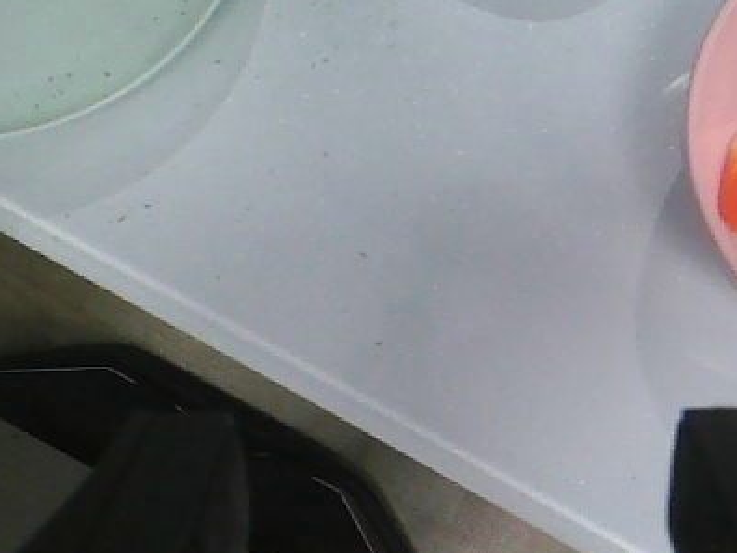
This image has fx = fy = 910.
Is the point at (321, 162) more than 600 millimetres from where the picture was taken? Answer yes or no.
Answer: No.
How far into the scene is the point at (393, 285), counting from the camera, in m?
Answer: 0.289 metres.
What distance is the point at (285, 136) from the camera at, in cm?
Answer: 29.8 centimetres.
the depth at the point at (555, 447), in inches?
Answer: 11.0 inches.
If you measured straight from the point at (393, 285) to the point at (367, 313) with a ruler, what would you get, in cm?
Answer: 1.2 centimetres.
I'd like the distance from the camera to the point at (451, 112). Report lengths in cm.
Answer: 29.5 centimetres.
